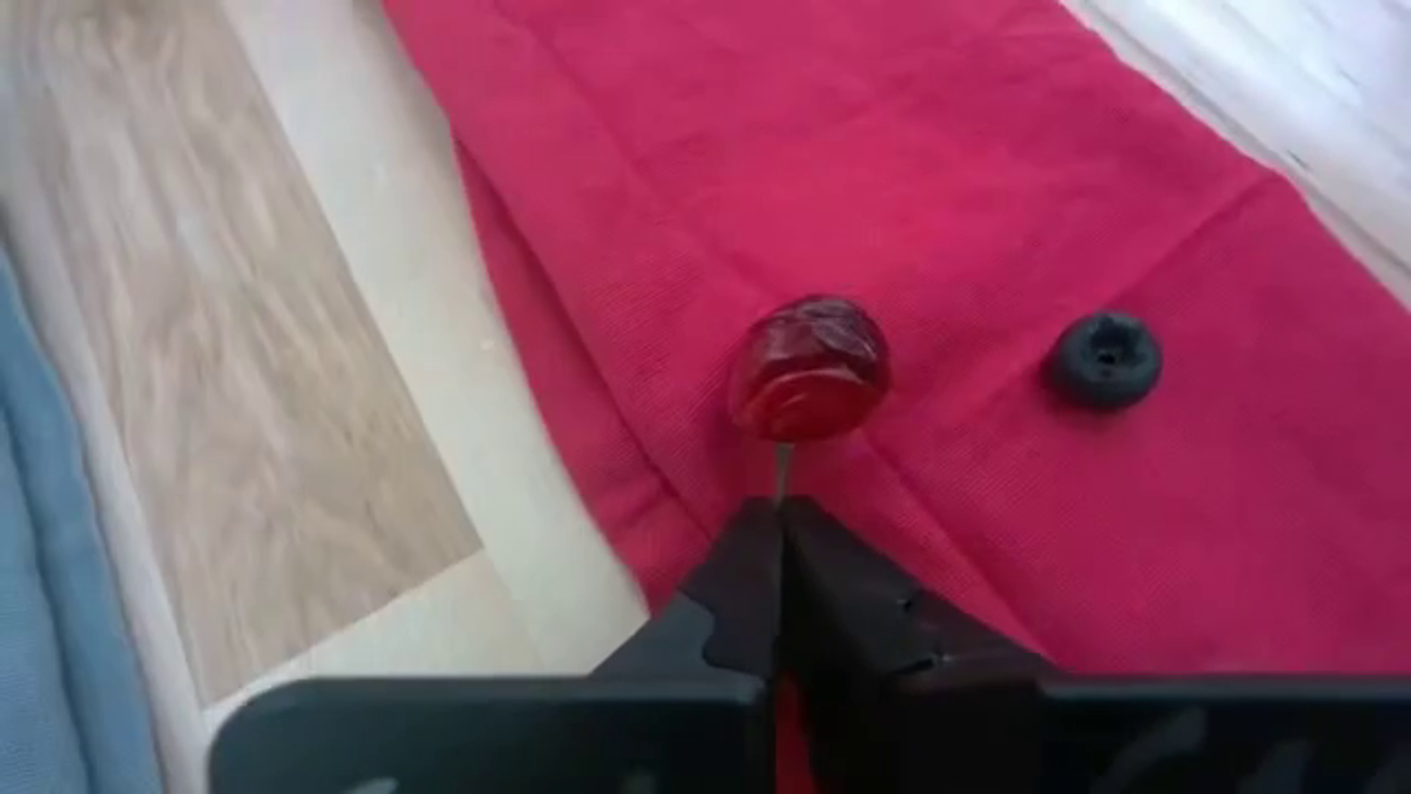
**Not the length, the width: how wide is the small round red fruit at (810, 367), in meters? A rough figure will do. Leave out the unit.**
0.02

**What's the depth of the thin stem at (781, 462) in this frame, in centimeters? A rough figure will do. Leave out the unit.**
11

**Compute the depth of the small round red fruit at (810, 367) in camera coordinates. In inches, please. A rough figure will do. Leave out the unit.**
4

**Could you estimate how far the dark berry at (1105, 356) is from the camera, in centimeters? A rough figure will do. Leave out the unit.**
11

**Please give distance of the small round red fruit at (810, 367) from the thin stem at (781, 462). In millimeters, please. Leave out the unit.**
17

